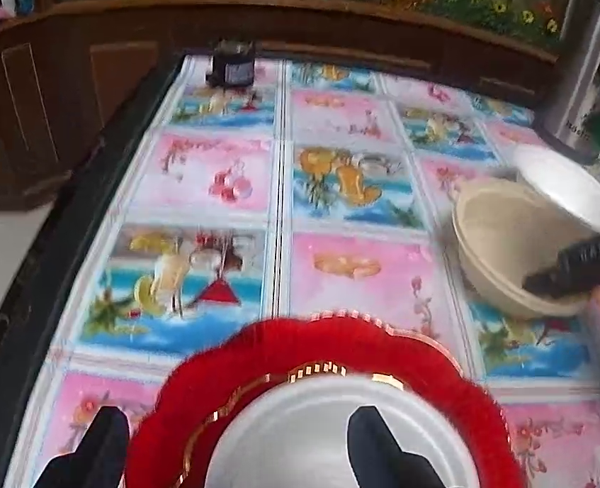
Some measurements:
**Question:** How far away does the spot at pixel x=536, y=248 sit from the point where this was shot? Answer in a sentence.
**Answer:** I'd estimate 38 centimetres.

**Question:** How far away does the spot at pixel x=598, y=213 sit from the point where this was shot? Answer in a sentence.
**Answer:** I'd estimate 43 centimetres.

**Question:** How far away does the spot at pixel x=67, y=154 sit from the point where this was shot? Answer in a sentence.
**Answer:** I'd estimate 147 centimetres.

